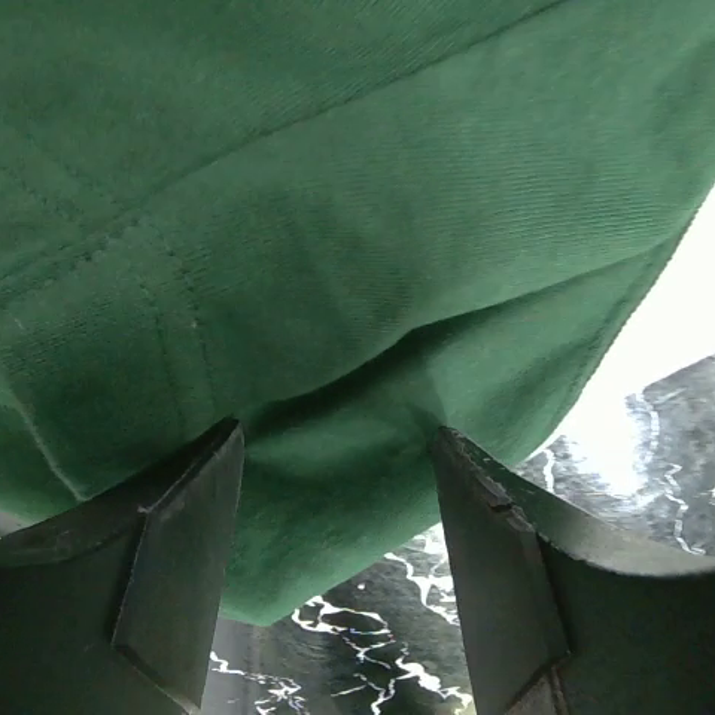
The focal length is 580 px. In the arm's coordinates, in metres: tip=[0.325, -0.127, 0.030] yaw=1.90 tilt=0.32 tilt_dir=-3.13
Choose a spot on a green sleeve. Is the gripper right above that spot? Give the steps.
Green sleeve: at (313, 222)
Where the gripper would land: (337, 438)
Offset right in the picture ≈ -0.006 m
Offset up in the picture ≈ 0.062 m
Picture right, in the arm's axes = (cos(yaw), sin(yaw)) = (cos(1.90), sin(1.90)) = (-0.323, 0.946)
Picture up, in the arm's axes = (-sin(yaw), cos(yaw)) = (-0.946, -0.323)
Move = offset right × picture right + offset up × picture up = -0.006 × (-0.323, 0.946) + 0.062 × (-0.946, -0.323) = (-0.057, -0.026) m
Target = tip + move = (0.325, -0.127) + (-0.057, -0.026) = (0.268, -0.153) m
Length of the move = √((-0.057)² + (-0.026)²) = 0.063 m
Lined up (within 0.02 m)? 0.063 ≥ 0.02, so no
